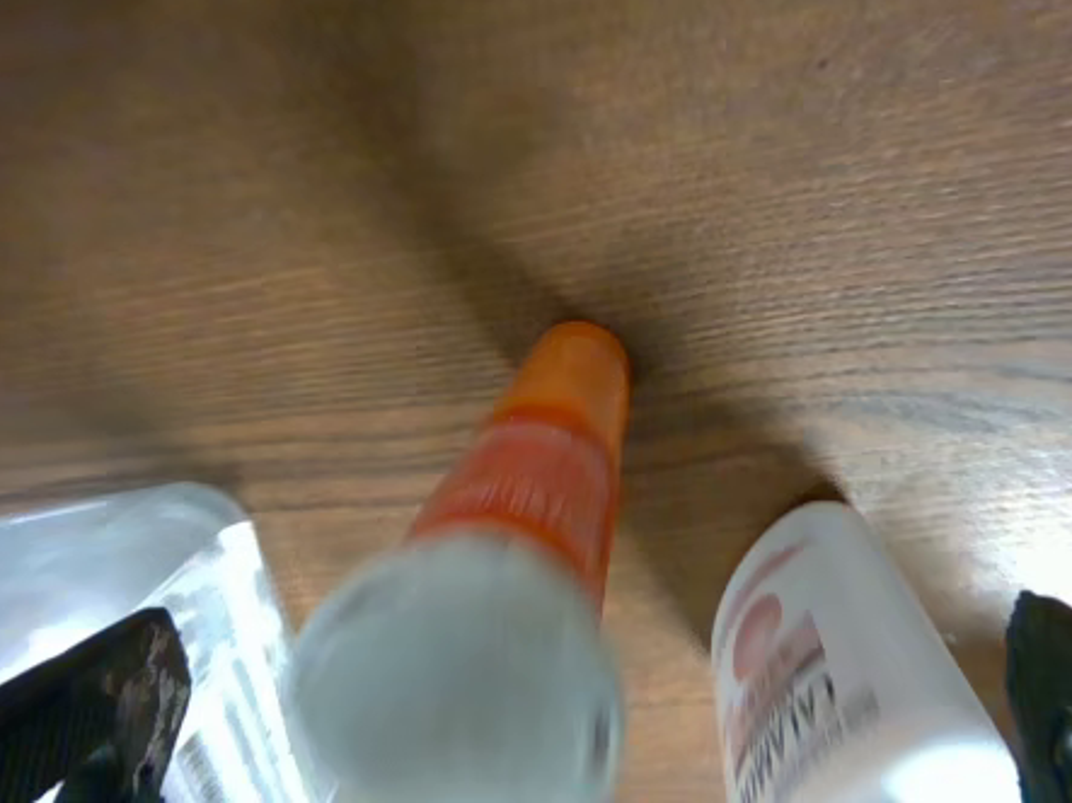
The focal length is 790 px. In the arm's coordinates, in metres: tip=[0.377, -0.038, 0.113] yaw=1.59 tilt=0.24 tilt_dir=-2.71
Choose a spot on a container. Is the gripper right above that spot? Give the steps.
Container: at (853, 719)
Where the gripper would land: (562, 652)
Gap right in the picture ≈ 0.046 m
Gap up in the picture ≈ -0.033 m
Picture right, in the arm's axes = (cos(yaw), sin(yaw)) = (cos(1.59), sin(1.59)) = (-0.019, 1.000)
Picture up, in the arm's axes = (-sin(yaw), cos(yaw)) = (-1.000, -0.019)
Move = gap right * picture right + gap up * picture up = 0.046 * (-0.019, 1.000) + (-0.033) * (-1.000, -0.019) = (0.032, 0.047) m
Target = tip + move = (0.377, -0.038) + (0.032, 0.047) = (0.409, 0.009) m
Distance to move = sqrt(0.032^2 + 0.047^2) = 0.057 m
Lined up (within 0.02 m)? 0.057 >= 0.02, so no
